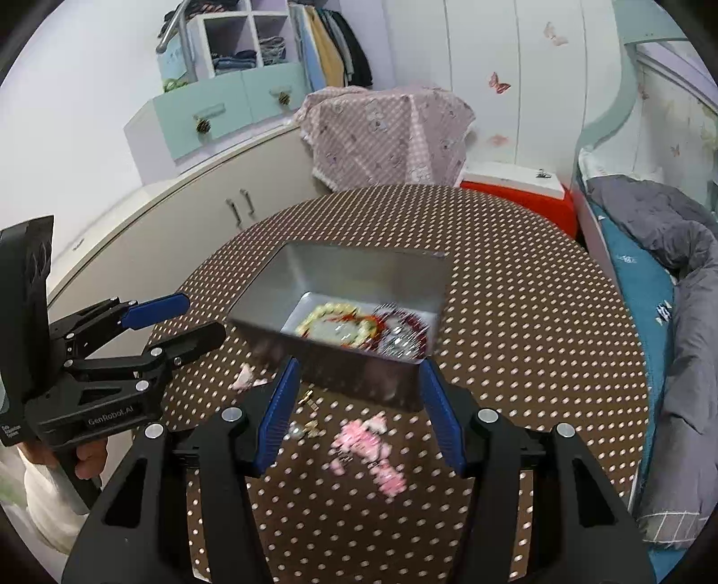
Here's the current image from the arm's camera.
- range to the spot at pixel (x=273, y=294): 23.0 centimeters
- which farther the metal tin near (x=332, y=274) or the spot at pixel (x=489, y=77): The spot at pixel (x=489, y=77)
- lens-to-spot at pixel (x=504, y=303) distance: 23.3 centimeters
